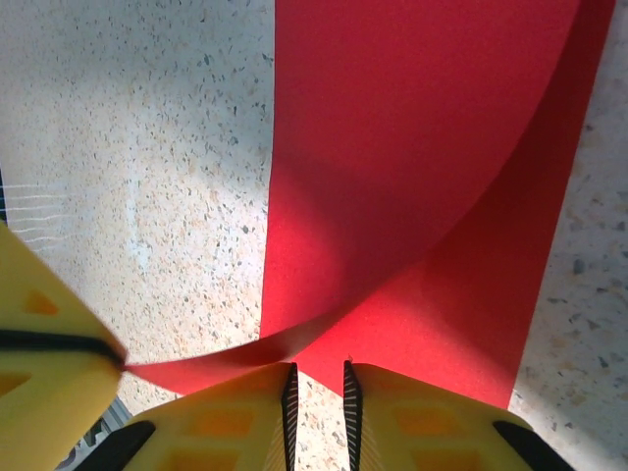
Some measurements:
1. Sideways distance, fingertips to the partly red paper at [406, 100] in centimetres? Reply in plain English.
With respect to the gripper tips, the lateral displacement of the partly red paper at [406, 100] is 2.3 cm right.
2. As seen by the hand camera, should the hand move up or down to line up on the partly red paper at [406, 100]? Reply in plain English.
To face the partly red paper at [406, 100] head-on, the arm should shift in its camera frame up.
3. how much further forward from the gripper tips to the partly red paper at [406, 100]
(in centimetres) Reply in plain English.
Along the gripper's pointing direction, the partly red paper at [406, 100] lies ahead of the fingertips by 4.2 cm.
